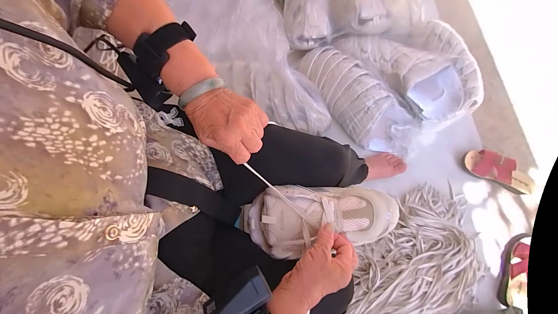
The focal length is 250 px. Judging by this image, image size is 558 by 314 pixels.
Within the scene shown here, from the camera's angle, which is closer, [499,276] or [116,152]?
[116,152]

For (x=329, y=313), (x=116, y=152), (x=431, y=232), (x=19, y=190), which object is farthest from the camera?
(x=431, y=232)

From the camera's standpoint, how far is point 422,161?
2.680 feet

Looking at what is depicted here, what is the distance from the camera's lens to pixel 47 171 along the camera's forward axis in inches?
5.72

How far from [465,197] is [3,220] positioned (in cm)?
101.7

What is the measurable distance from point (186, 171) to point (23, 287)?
17.6cm

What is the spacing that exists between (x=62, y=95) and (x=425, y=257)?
2.721 feet

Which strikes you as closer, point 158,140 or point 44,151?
point 44,151

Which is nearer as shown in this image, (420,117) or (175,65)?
(175,65)

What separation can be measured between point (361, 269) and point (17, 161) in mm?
749

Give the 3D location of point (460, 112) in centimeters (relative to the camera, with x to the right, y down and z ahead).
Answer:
(51.5, -12.5, 71.5)

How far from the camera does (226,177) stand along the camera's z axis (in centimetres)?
37.4

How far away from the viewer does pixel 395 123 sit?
792 mm

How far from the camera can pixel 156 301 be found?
26.2 cm

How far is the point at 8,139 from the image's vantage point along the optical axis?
13.7 centimetres

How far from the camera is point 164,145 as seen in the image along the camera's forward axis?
310 mm

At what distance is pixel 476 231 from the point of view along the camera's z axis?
0.789m

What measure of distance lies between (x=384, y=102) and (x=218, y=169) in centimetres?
55.4

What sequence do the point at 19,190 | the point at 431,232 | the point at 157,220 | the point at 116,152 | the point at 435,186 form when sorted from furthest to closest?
the point at 435,186 → the point at 431,232 → the point at 157,220 → the point at 116,152 → the point at 19,190

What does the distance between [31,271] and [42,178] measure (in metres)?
0.054

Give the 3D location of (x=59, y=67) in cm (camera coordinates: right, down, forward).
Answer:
(-15.3, -6.3, 17.6)

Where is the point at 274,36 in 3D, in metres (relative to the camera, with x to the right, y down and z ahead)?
(-0.014, -0.340, 0.707)

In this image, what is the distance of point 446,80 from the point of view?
2.449 ft
